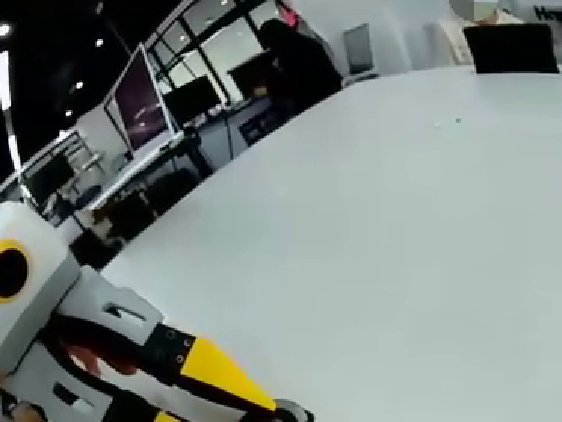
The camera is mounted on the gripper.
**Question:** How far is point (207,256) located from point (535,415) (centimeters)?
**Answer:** 32.9

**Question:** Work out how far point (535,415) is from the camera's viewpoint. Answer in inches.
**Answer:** 3.2

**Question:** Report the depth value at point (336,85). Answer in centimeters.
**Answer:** 209.8

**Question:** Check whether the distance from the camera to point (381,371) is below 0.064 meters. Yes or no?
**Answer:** no

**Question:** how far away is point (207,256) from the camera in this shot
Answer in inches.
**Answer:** 13.7

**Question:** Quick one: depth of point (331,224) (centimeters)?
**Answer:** 29.0

